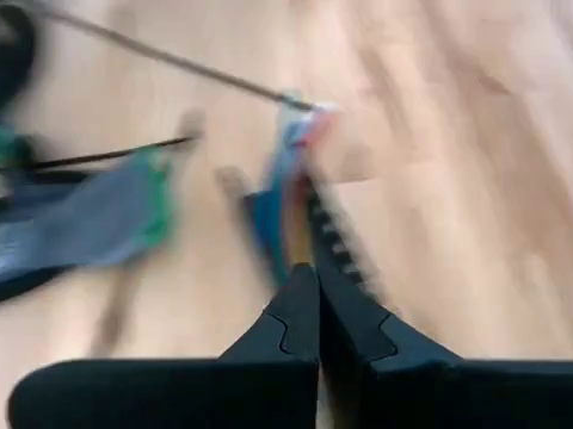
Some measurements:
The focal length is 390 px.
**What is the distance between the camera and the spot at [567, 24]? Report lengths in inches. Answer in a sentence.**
The distance from the camera to the spot at [567, 24] is 13.0 inches.

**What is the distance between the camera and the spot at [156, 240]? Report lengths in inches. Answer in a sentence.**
The distance from the camera to the spot at [156, 240] is 9.4 inches.

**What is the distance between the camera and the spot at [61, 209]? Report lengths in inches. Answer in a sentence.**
The distance from the camera to the spot at [61, 209] is 10.1 inches.

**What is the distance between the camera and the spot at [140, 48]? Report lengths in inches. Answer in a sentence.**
The distance from the camera to the spot at [140, 48] is 13.2 inches.

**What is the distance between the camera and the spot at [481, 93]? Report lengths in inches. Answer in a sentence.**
The distance from the camera to the spot at [481, 93] is 11.9 inches.

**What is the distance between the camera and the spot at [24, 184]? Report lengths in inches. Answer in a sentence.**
The distance from the camera to the spot at [24, 184] is 10.0 inches.

